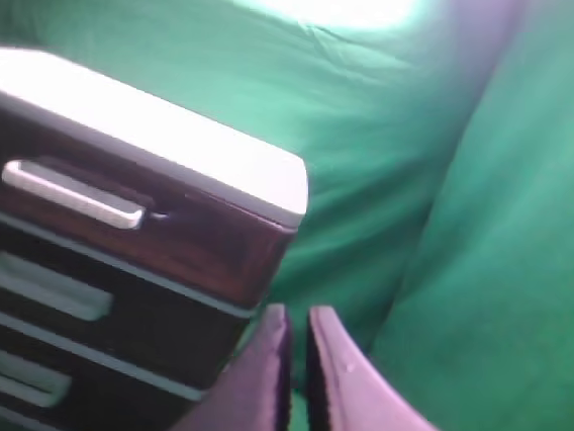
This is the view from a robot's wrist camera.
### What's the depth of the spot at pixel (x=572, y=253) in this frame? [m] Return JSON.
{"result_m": 0.312}

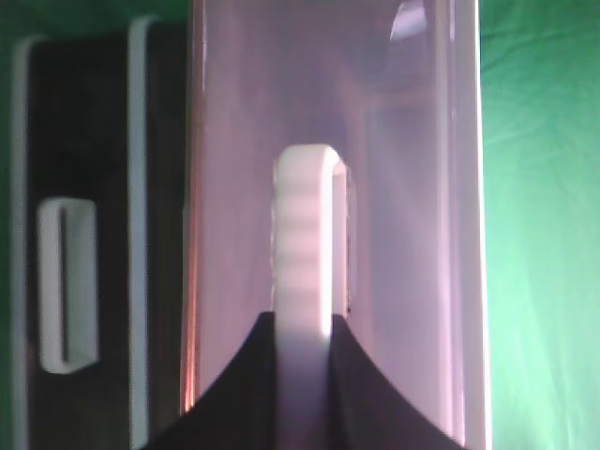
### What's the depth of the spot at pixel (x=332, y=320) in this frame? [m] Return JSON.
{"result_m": 0.108}

